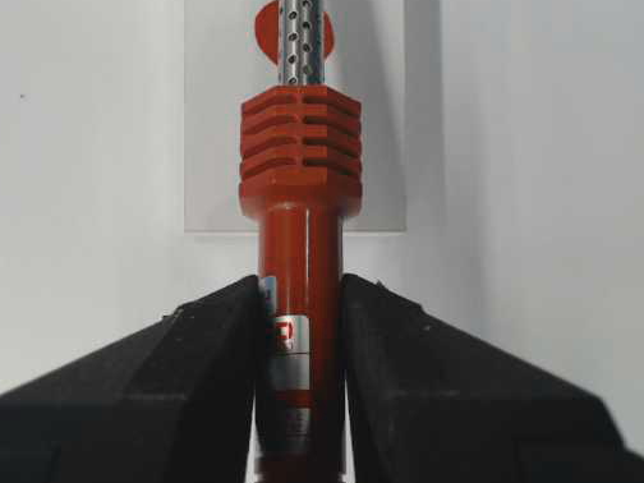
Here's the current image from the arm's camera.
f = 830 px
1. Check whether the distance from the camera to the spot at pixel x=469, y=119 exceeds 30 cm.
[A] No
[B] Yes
A
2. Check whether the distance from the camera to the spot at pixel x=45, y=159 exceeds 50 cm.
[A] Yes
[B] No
B
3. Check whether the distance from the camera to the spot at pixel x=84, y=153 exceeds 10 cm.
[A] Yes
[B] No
A
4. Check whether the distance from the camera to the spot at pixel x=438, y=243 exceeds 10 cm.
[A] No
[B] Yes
B
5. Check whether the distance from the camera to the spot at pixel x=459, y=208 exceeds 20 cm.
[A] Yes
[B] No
A
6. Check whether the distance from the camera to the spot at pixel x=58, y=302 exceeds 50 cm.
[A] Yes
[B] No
B
